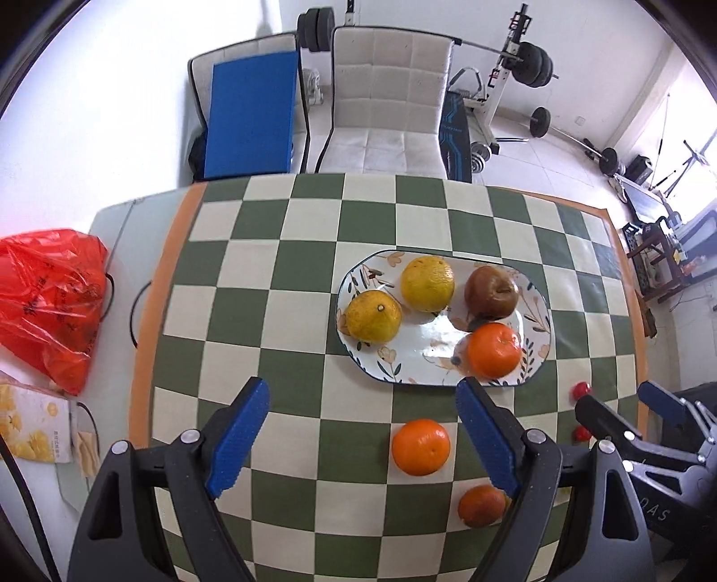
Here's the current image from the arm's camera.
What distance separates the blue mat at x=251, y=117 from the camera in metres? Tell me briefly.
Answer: 0.66 metres, roughly.
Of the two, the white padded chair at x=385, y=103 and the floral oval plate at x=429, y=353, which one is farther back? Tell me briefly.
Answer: The white padded chair, I'd say.
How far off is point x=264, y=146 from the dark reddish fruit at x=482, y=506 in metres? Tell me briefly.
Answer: Just about 0.96 metres.
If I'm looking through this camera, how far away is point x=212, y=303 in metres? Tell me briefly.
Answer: 0.33 metres.
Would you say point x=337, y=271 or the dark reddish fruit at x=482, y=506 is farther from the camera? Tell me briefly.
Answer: Farther: point x=337, y=271
